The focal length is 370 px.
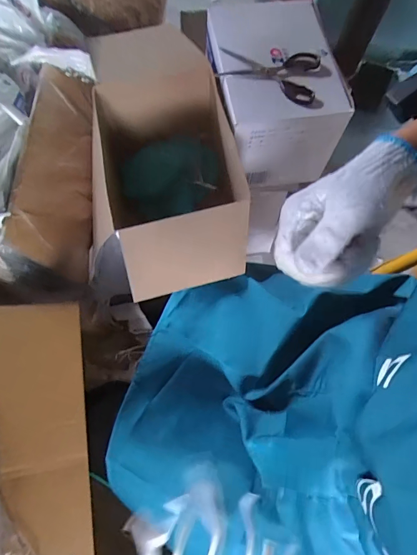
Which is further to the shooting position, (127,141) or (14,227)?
(127,141)

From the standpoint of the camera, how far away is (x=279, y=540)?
1.234ft

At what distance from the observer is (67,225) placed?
569 millimetres

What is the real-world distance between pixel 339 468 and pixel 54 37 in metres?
0.719

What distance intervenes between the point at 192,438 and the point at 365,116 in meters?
0.769

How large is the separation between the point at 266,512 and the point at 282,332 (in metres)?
0.193

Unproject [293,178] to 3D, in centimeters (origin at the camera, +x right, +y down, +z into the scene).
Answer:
(16.7, -19.7, 73.4)

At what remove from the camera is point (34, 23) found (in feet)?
1.905

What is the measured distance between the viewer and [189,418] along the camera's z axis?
1.550 feet

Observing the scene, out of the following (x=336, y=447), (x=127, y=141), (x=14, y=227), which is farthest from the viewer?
(x=127, y=141)

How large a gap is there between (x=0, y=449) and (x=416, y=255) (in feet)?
1.957

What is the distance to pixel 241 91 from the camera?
58.5 cm

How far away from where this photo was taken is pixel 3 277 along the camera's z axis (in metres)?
0.497

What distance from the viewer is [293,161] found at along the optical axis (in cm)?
68.5

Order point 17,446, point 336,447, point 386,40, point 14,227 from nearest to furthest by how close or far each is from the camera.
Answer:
point 336,447, point 17,446, point 14,227, point 386,40

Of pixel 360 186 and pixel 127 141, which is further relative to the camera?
pixel 127 141

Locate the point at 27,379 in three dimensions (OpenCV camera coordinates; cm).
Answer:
(-21.9, 12.4, 44.9)

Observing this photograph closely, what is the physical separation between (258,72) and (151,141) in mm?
219

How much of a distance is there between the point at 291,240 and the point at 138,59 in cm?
46.2

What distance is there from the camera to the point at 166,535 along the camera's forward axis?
0.285 metres

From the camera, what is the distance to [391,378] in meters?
0.245

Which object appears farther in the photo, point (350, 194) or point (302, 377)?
point (302, 377)

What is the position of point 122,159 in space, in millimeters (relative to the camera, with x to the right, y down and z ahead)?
(-155, -213, 668)
